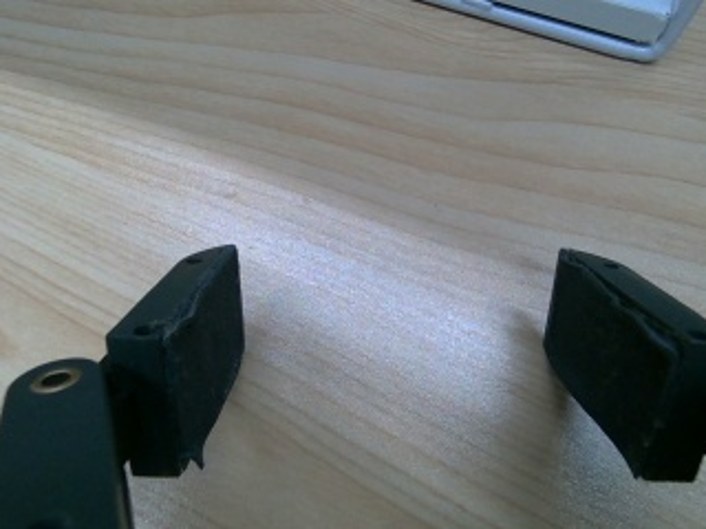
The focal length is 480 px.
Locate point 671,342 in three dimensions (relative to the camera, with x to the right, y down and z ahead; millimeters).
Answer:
(43, 10, 63)

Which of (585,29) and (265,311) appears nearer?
(265,311)

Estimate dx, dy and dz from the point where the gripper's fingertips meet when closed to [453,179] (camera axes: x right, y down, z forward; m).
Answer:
(0.017, -0.029, 0.015)

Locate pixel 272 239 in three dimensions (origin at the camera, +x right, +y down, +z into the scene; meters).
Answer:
(-0.020, -0.006, 0.119)

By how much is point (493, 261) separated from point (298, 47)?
93 millimetres

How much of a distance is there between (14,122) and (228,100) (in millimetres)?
61

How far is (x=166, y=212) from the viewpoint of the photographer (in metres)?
0.122

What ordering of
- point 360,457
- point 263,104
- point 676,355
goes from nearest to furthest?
point 676,355
point 360,457
point 263,104

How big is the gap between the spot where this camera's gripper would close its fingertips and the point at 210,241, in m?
0.047

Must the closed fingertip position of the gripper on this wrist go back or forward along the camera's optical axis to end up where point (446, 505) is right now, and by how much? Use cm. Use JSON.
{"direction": "back", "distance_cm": 2.2}

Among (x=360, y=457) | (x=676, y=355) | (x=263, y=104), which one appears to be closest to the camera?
(x=676, y=355)

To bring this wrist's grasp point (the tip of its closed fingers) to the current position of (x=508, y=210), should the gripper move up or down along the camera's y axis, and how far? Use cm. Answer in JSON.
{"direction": "up", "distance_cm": 2.0}

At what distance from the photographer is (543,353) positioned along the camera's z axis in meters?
0.105

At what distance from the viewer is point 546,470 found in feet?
0.307

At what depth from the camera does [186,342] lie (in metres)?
0.067

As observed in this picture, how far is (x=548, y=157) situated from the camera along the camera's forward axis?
0.131m

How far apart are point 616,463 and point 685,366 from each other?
1.69 inches

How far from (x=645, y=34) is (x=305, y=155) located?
0.107 m

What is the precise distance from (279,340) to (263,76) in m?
0.085

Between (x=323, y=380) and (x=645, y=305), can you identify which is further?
(x=323, y=380)

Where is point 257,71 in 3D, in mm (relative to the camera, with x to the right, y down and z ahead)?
(-29, -59, 147)

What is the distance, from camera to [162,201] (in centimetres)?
12.4

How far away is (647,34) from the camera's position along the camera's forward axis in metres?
0.140

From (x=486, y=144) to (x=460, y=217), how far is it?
1.03 inches

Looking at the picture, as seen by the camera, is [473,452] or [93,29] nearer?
[473,452]

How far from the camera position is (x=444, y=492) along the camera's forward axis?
9.2cm

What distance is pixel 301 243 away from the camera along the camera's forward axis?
0.387 feet
